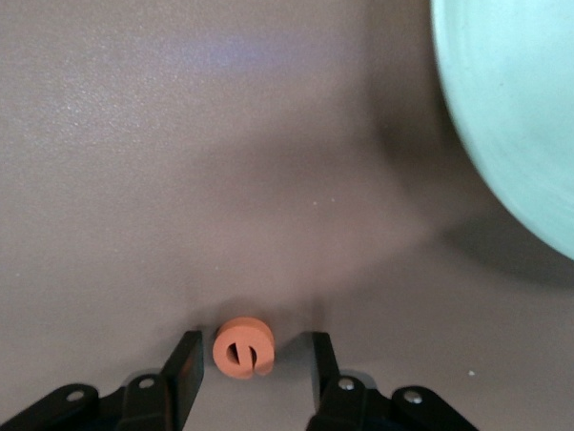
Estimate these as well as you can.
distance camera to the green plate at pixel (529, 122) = 5.2 inches
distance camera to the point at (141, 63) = 5.2 inches
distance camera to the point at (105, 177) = 5.6 inches
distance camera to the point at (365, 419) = 4.1 inches
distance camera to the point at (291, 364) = 6.4 inches
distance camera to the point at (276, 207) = 5.7 inches
